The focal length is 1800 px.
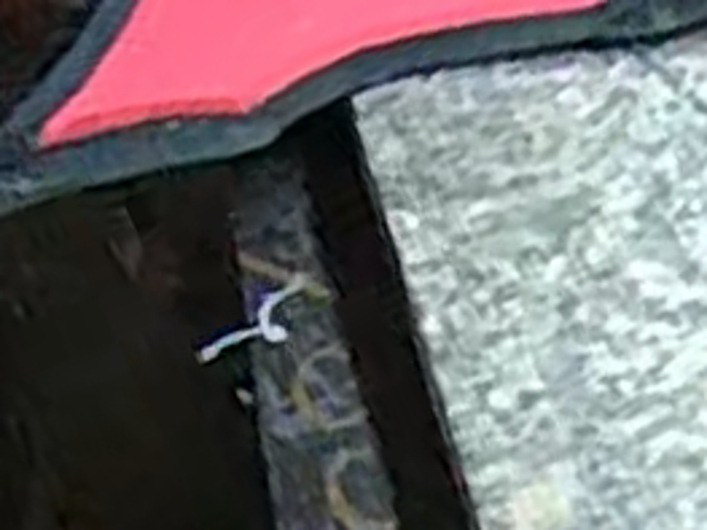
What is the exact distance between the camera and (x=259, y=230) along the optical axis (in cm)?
41.3

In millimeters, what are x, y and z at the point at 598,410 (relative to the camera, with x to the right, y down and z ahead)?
(48, 28, 349)

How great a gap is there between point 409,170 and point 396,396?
4.8 centimetres

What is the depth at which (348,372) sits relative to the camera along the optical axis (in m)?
0.380

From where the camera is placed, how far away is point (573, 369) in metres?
0.354

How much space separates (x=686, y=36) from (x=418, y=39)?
0.060 meters

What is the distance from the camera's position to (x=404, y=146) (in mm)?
385

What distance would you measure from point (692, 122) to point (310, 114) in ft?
0.271

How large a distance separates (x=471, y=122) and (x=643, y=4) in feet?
0.162

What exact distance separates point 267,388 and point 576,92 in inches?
3.64

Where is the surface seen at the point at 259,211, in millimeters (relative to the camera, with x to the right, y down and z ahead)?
(-21, -12, 413)

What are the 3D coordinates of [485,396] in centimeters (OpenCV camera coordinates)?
(2.6, 2.6, 35.2)

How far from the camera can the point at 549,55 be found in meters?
0.397

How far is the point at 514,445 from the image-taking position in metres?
0.347

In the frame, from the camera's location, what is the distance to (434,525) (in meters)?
0.358

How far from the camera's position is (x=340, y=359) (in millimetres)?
381

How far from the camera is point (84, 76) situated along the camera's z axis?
1.367ft
